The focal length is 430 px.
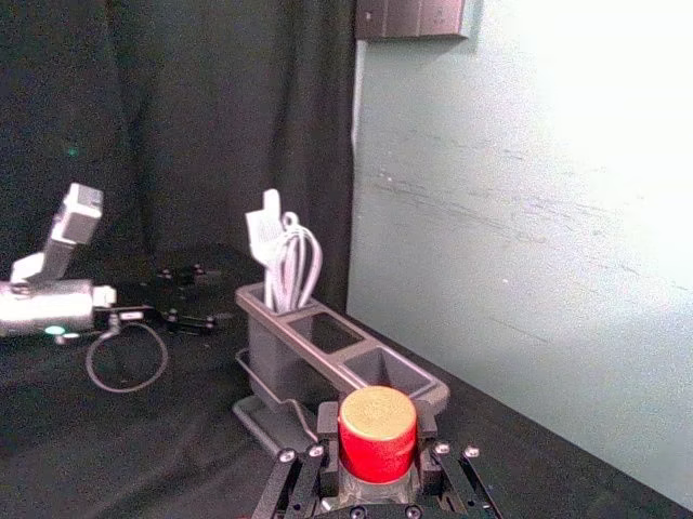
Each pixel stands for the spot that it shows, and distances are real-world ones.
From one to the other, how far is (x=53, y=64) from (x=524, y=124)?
80.1 cm

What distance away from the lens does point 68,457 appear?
422mm

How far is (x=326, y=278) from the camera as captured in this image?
1126mm

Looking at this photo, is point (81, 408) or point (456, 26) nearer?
point (81, 408)

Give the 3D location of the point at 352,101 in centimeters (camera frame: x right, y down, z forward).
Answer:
(1.5, -37.1, 98.8)

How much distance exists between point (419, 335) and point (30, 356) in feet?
2.485

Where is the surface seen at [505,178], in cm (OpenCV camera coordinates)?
(29.6, -15.2, 78.9)

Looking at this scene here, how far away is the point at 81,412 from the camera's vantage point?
478mm

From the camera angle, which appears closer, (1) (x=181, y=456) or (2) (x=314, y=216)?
(1) (x=181, y=456)

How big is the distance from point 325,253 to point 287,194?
182mm

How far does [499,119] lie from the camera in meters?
0.771

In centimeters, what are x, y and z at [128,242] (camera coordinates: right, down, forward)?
(-45.1, -3.7, 87.9)

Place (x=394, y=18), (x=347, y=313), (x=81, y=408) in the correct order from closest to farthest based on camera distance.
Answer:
1. (x=81, y=408)
2. (x=394, y=18)
3. (x=347, y=313)

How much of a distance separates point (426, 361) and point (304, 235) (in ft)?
1.058

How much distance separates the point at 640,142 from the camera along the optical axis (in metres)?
0.629

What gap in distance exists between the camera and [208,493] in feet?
1.310

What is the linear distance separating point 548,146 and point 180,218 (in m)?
0.748

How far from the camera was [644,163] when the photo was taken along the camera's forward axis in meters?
0.630

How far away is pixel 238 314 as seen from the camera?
0.717 m

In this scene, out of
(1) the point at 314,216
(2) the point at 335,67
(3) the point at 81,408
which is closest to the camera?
(3) the point at 81,408

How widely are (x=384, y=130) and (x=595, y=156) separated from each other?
0.442 m

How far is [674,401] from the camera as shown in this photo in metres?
0.670
